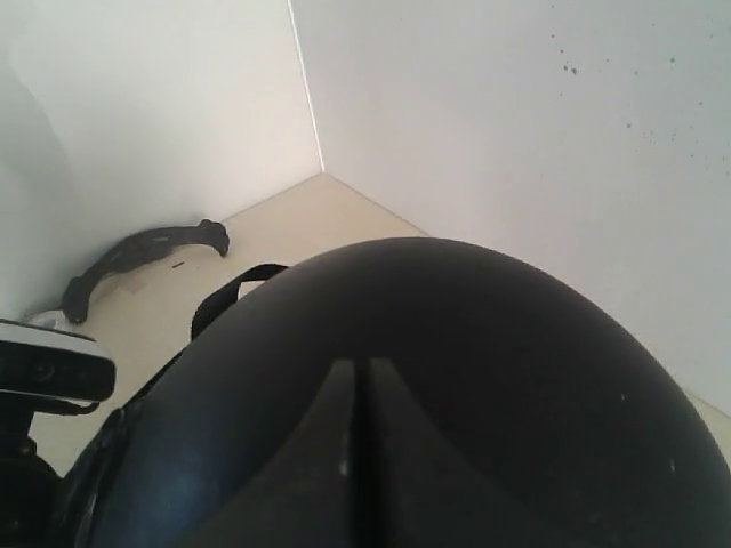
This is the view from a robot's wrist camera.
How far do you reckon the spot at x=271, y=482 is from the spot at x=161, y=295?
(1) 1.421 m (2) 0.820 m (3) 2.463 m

(2) 0.820 m

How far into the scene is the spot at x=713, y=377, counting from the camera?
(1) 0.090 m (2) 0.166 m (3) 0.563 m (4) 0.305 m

(3) 0.563 m

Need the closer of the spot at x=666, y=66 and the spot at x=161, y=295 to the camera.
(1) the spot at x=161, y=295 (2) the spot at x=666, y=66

(2) the spot at x=666, y=66

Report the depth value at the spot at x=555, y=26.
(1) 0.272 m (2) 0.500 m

(2) 0.500 m

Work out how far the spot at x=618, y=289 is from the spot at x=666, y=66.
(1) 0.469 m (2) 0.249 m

(2) 0.249 m

